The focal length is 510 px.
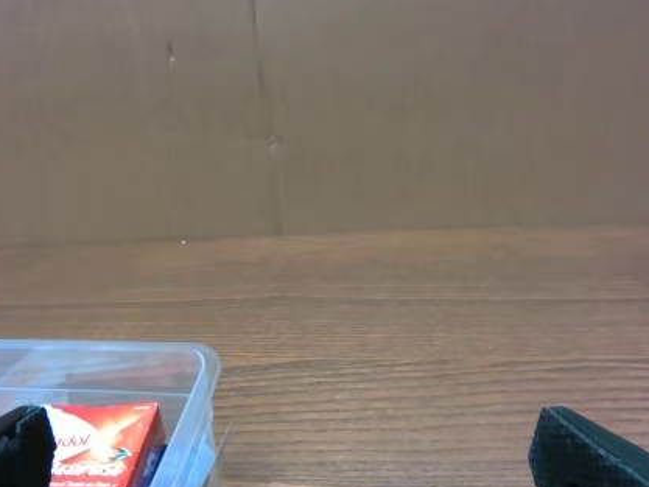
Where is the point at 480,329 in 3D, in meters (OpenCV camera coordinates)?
(0.131, 0.073, 0.440)

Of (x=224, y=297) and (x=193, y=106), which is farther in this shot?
(x=193, y=106)

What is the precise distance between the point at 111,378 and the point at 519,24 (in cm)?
49.8

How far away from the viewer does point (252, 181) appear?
61.5cm

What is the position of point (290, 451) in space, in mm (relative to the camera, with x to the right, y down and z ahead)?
(-23, 137, 328)

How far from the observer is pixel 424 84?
1.816ft

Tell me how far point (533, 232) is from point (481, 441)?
34.0 cm

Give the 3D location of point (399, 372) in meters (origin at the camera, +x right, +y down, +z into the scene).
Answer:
(0.057, 0.100, 0.395)

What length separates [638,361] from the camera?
1.287ft

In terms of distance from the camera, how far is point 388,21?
527mm

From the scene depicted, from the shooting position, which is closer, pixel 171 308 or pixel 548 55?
pixel 171 308

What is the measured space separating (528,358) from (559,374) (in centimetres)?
2.5

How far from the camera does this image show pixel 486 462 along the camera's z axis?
1.033ft

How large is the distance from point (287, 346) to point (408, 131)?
0.940 ft

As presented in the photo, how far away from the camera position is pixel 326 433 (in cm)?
34.3

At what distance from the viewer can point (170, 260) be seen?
0.602 metres

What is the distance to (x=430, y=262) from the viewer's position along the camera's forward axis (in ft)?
1.833

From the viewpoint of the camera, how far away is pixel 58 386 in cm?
29.1

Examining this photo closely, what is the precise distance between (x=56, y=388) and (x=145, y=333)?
172 millimetres

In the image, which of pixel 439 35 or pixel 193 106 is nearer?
pixel 439 35

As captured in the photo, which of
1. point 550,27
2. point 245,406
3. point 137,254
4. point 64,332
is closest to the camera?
point 245,406

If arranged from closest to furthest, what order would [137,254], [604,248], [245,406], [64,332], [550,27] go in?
[245,406] < [64,332] < [550,27] < [604,248] < [137,254]

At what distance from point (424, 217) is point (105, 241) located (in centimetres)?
42.1
